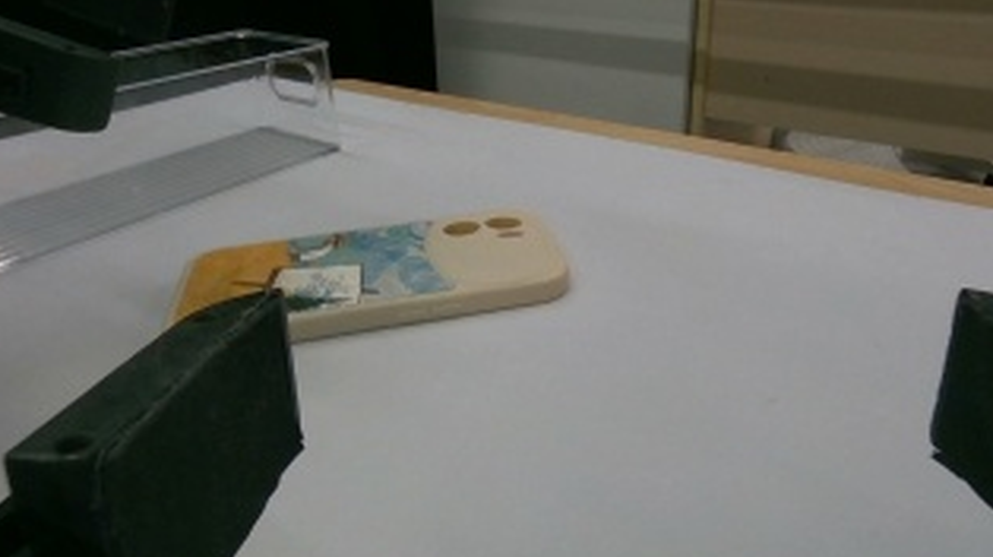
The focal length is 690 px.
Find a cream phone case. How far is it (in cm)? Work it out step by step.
Location: (425, 270)
Endpoints: (173, 307), (559, 252)
Span in the image = sqrt((559 - 173)**2 + (307 - 252)**2) = 390 px
Real span ~ 16.6 cm
Distance from the camera = focal length * real span / span in the image = 690 * 16.6 / 390 = 29.4 cm
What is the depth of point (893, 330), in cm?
27.3
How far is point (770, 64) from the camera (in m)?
1.433
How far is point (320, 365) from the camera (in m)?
0.265
